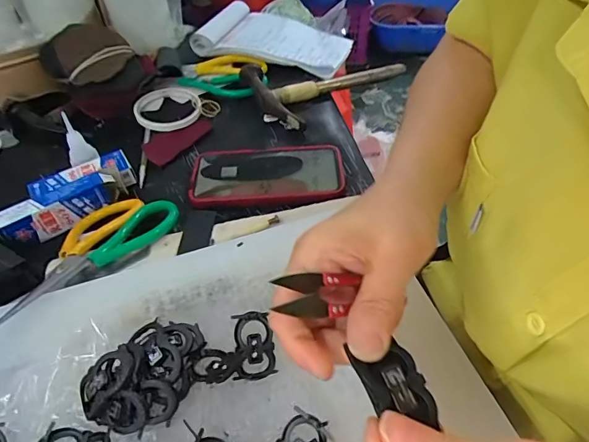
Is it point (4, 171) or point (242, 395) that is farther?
point (4, 171)

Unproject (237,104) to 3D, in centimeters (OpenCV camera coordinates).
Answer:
(-8.0, -16.1, 58.3)

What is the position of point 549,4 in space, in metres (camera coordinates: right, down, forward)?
(0.137, -0.117, 0.226)

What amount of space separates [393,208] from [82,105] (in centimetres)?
47.2

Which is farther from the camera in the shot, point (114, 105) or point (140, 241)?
point (114, 105)

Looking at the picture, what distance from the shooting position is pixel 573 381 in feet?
0.725

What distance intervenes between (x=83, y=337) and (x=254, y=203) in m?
0.209

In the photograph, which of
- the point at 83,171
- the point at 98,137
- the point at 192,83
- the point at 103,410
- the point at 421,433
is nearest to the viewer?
the point at 421,433

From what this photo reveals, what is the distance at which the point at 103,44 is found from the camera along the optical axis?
0.560 meters

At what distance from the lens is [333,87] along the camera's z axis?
607 millimetres

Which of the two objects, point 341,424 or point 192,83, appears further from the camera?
point 192,83

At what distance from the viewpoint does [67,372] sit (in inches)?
11.09

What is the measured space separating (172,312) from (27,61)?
0.454 m

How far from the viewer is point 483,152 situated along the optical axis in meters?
0.266

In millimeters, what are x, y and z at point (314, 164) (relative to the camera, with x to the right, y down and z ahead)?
(23, -63, 472)

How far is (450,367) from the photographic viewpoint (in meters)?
0.311

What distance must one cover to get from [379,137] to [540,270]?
3.148 ft

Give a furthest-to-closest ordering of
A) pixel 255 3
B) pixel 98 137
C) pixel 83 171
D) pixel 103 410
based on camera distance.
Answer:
pixel 255 3, pixel 98 137, pixel 83 171, pixel 103 410

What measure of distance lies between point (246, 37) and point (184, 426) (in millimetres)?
604

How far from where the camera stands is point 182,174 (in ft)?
1.610

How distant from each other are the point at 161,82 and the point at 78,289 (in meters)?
0.370

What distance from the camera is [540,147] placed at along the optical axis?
228mm

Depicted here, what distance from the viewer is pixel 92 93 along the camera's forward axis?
539 mm
